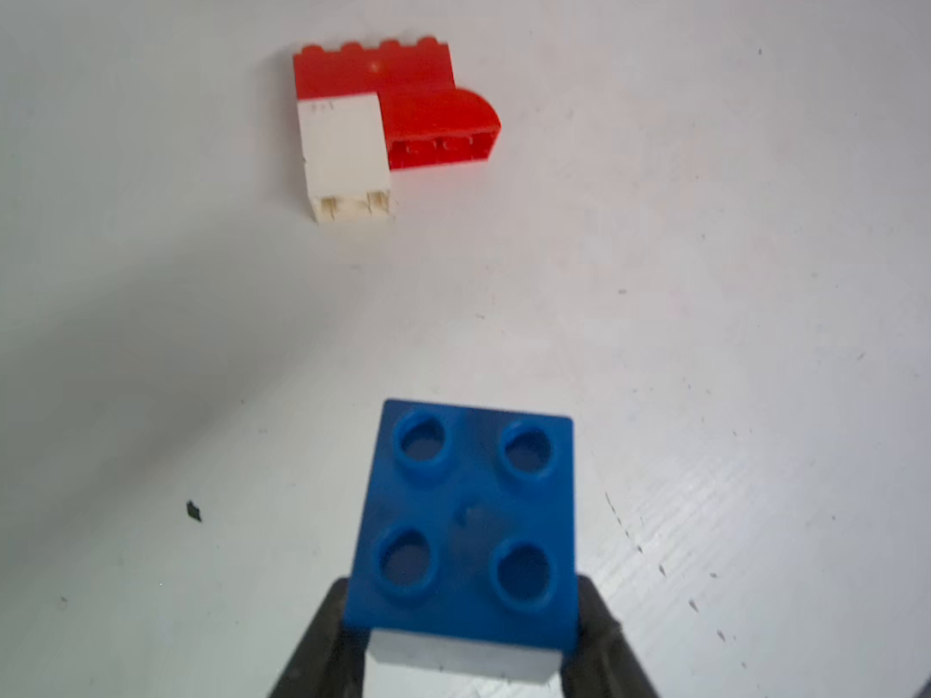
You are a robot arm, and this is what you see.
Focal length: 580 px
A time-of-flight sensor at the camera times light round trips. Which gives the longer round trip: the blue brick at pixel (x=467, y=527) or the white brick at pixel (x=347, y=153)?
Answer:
the white brick
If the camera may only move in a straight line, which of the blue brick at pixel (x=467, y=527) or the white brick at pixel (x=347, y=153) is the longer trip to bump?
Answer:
the white brick
